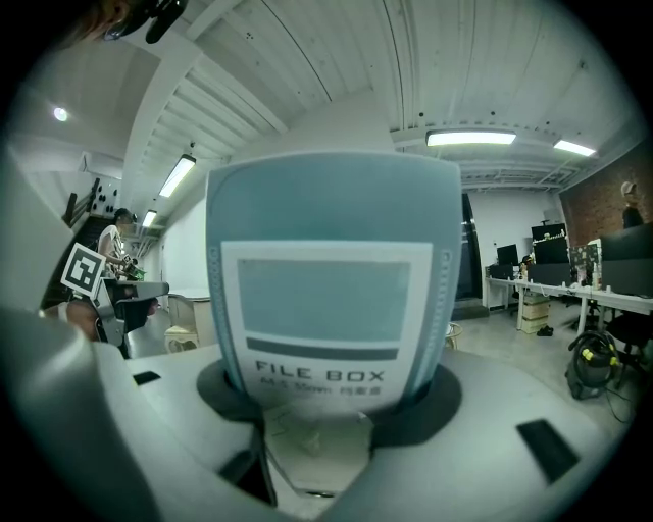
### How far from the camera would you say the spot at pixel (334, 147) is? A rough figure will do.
around 43 in

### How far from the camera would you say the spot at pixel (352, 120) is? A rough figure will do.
around 40 in

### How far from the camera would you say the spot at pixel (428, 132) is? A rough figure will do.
around 43 in

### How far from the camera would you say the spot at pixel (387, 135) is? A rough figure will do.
around 36 in

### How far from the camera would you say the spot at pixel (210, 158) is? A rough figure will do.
around 62 in

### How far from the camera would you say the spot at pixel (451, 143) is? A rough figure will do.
around 44 in

